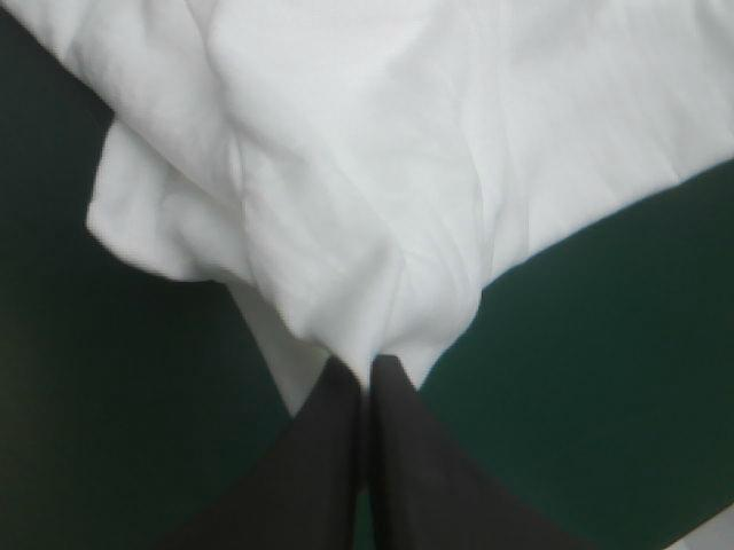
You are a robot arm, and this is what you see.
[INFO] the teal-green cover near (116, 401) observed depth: 23.7 cm
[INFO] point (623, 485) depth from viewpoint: 32.2 cm
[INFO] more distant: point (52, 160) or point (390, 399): Point (52, 160)
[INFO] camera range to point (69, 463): 23.4 cm
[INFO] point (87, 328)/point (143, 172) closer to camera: Point (143, 172)
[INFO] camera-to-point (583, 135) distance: 26.2 cm
